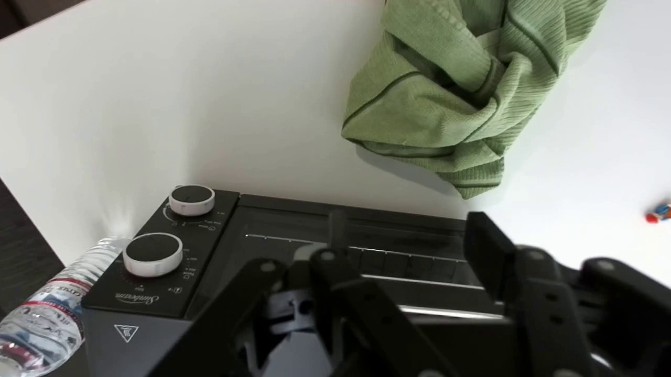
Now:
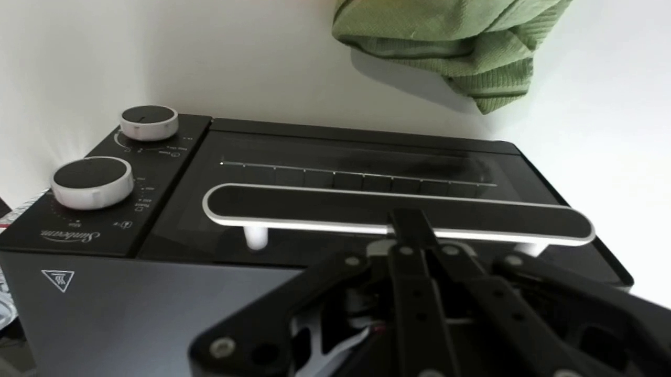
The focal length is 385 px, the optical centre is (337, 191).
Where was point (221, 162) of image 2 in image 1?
[246, 234]
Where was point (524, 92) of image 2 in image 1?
[497, 183]
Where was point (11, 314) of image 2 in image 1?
[67, 354]
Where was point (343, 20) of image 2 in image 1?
[350, 127]
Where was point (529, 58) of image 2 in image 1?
[500, 159]
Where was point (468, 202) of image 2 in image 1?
[439, 285]
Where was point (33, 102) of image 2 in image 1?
[94, 174]
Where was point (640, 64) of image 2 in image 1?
[594, 162]
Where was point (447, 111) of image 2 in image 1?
[435, 193]
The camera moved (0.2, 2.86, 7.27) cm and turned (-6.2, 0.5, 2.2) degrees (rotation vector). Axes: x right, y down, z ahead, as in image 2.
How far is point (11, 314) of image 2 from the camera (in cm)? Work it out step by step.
Same point in image 1: (67, 354)
Lens distortion: small
With the camera's turn undone = (67, 354) rotated by (6.2, -0.5, -2.2) degrees = (78, 317)
Disparity in x = 78 − 11 = 67 px
Pixels from centre = 78 − 337 = -259 px
Depth = (focal length × move right − pixels from centre × move ahead) / disparity = (385 × 0.2 − (-259) × 7.27) / 67 = (77 − (-1882.93)) / 67 = 1959.93 / 67 = 29.3 cm
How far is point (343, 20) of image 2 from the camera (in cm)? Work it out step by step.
Same point in image 1: (350, 127)
Lens distortion: small
With the camera's turn undone = (350, 127) rotated by (6.2, -0.5, -2.2) degrees = (344, 83)
Disparity in y = 83 − 20 = 63 px
Pixels from centre = 83 − 191 = -108 px
Depth = (focal length × move down − pixels from centre × move ahead) / disparity = (385 × 2.86 − (-108) × 7.27) / 63 = (1101.1 − (-785.16)) / 63 = 1886.26 / 63 = 29.9 cm
